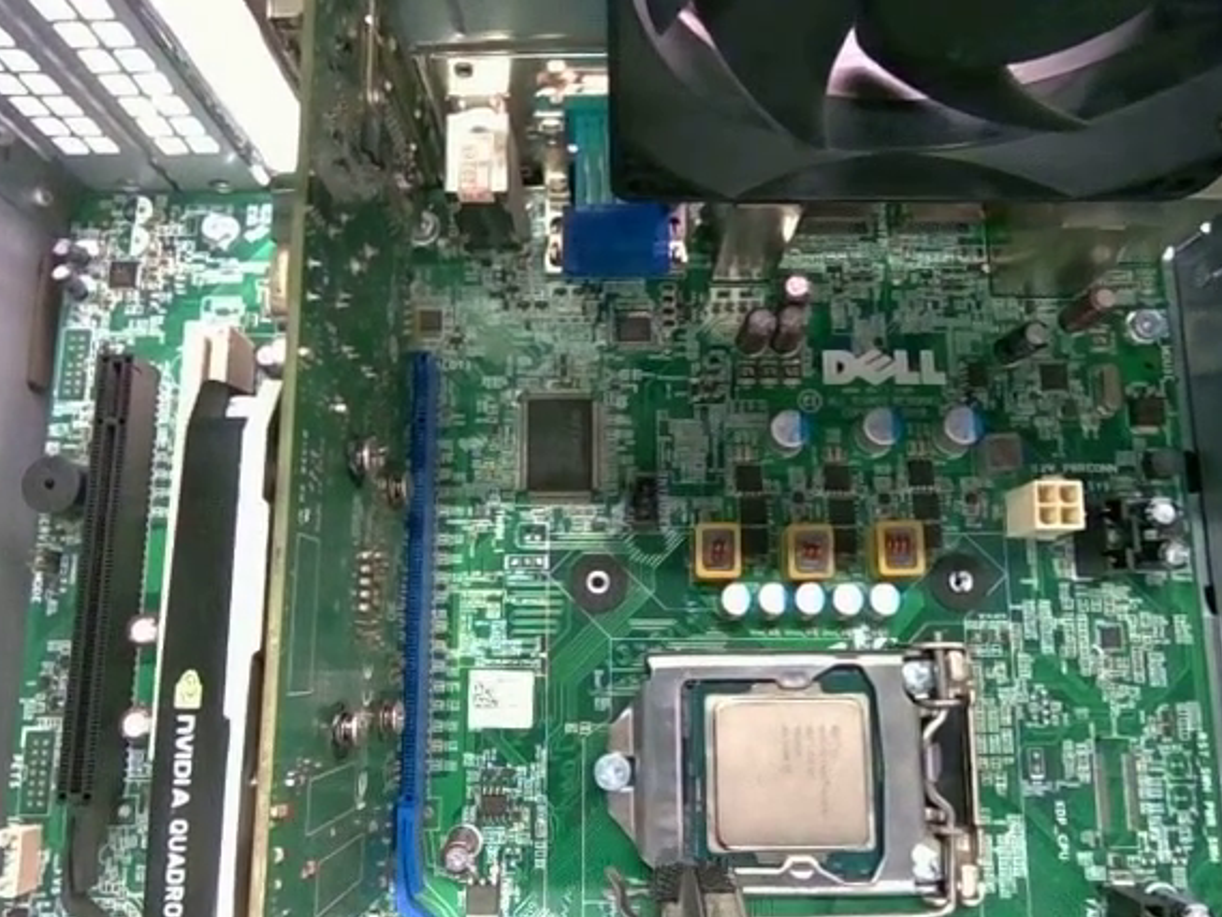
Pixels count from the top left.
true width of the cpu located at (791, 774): 3 cm
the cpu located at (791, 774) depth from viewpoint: 16 cm
